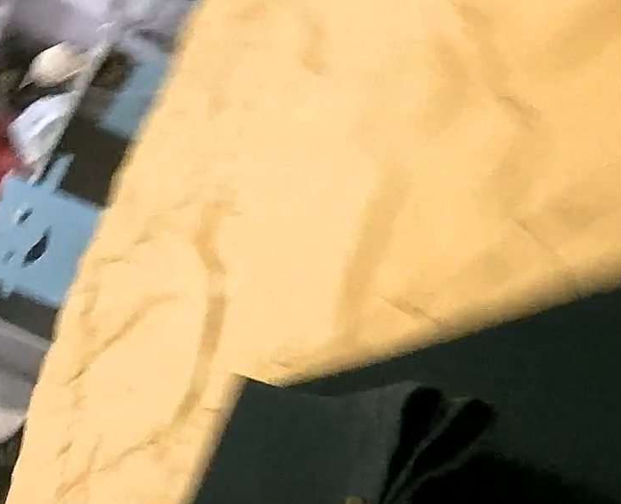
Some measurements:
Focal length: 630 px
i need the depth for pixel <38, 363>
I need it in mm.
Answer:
2178 mm
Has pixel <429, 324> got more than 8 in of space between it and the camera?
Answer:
Yes
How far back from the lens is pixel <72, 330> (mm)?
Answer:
858 mm
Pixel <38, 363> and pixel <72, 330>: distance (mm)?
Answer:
1510 mm
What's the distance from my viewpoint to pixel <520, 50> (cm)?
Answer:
36.3 cm
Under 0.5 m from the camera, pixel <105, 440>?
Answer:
No
